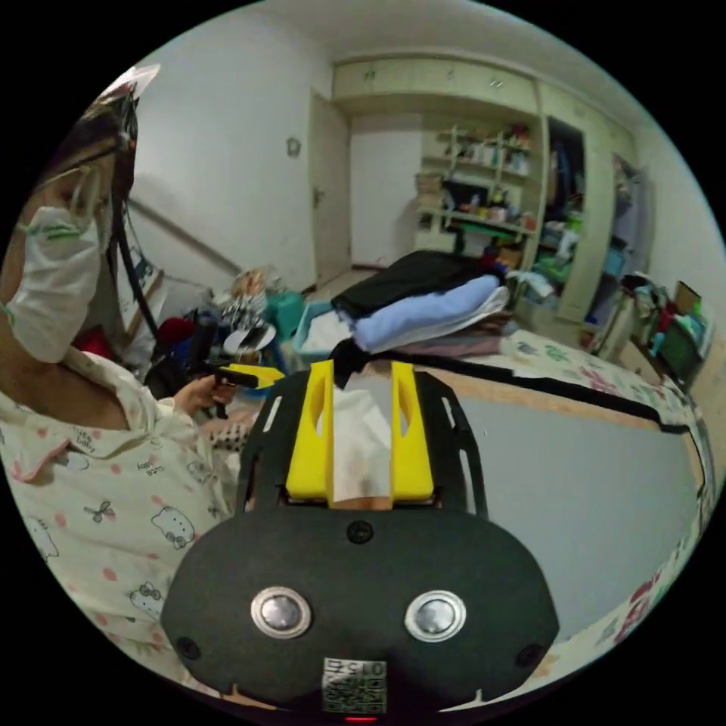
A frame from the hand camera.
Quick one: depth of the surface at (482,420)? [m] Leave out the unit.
0.525
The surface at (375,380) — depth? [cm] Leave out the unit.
63.6
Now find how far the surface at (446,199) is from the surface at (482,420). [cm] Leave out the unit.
359.0
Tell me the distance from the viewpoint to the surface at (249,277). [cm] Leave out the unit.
167.9
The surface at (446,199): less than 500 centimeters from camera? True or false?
true
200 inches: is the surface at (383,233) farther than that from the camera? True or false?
false
